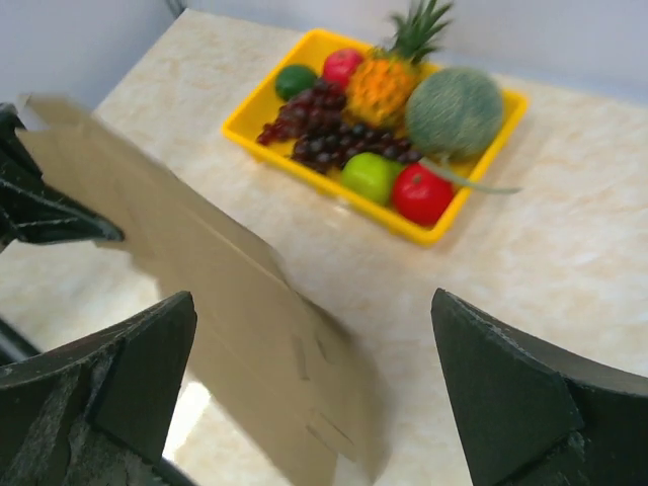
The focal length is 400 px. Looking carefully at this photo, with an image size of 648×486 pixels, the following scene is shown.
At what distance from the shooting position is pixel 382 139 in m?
0.555

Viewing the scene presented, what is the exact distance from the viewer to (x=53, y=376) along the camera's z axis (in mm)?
72

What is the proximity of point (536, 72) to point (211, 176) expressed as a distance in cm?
52.8

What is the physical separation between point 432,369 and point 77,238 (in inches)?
15.24

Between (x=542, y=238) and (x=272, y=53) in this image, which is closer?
(x=542, y=238)

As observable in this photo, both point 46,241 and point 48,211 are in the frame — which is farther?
point 46,241

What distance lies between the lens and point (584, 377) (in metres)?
0.074

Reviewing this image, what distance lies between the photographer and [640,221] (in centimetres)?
47.4

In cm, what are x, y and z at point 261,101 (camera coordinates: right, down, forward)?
(-9.9, -23.1, 63.2)

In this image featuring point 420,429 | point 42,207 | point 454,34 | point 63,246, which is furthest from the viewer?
point 63,246

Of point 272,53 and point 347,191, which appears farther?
point 272,53

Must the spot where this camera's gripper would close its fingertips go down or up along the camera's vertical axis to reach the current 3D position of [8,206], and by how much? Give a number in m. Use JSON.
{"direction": "up", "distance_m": 0.052}

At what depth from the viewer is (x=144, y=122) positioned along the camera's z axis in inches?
29.25

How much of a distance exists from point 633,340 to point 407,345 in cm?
24.0

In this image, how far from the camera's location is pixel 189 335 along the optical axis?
146mm

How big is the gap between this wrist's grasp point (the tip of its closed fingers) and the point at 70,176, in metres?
0.257

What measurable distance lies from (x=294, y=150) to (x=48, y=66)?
53.9 centimetres

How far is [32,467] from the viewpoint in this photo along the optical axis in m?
0.066

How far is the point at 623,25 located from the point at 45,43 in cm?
92.0

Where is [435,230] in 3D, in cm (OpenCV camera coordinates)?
(12.9, -1.8, 45.7)

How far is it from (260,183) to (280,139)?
80mm

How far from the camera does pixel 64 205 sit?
316 millimetres

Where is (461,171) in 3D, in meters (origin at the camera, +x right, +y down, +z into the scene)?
(0.182, -0.099, 0.524)

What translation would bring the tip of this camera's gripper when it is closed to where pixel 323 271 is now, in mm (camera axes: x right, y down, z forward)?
(3, 14, 386)

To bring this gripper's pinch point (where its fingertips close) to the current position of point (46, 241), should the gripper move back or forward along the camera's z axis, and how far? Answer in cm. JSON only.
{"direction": "forward", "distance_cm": 19.2}

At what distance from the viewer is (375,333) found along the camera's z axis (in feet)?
1.592

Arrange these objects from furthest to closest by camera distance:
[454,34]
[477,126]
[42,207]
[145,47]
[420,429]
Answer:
[145,47], [454,34], [477,126], [420,429], [42,207]
